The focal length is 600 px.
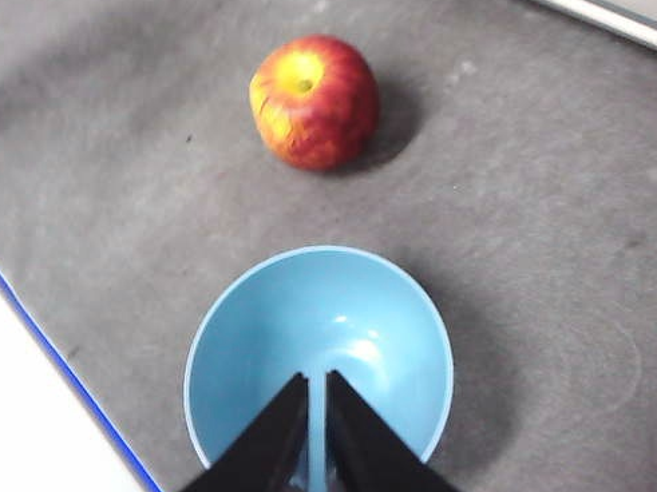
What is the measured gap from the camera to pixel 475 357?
11.93 inches

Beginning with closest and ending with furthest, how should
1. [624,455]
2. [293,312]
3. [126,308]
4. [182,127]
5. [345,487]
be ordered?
[345,487], [624,455], [293,312], [126,308], [182,127]

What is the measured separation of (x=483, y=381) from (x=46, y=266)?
0.284 metres

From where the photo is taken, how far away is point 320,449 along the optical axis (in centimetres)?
29.0

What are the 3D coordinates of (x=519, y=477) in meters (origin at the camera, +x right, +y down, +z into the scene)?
(0.086, 0.105, 0.275)

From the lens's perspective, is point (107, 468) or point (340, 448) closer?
point (340, 448)

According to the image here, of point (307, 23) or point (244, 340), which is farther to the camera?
point (307, 23)

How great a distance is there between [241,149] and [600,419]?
259mm

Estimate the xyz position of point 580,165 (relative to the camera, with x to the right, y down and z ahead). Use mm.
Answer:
(137, -44, 333)

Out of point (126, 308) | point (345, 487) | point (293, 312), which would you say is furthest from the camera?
point (126, 308)

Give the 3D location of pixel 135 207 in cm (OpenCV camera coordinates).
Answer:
(-12.8, -2.5, 39.7)

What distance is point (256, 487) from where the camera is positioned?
79mm

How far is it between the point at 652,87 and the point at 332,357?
232mm

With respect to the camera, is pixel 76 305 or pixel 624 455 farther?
pixel 76 305

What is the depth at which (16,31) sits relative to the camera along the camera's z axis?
0.512m

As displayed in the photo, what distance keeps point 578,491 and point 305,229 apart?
0.632 ft

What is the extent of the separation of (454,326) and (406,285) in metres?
0.057

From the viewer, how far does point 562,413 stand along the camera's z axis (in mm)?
282

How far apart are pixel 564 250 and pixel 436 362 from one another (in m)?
0.106

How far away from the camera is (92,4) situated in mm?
502

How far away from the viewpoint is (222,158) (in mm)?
397

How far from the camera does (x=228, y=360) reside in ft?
0.966

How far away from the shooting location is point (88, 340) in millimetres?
362
